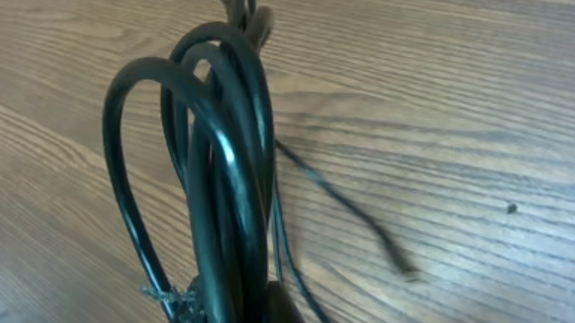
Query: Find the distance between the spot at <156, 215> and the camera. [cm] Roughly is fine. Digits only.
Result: 40
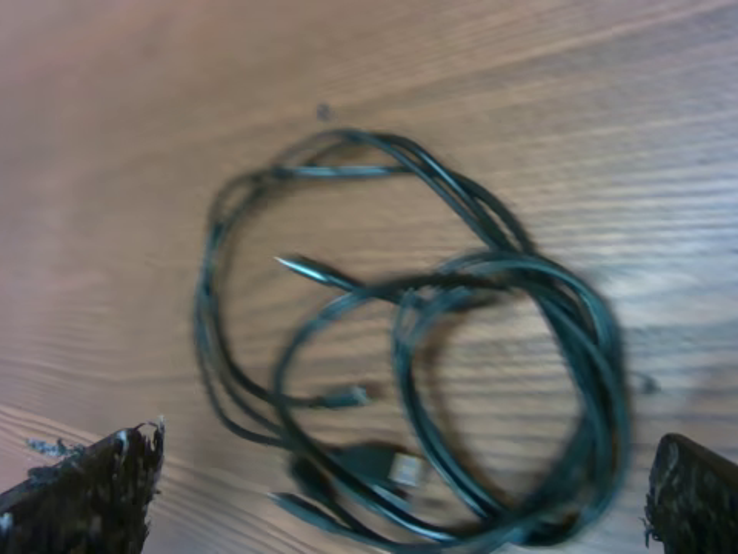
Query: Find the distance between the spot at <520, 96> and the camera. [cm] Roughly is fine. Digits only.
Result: 22
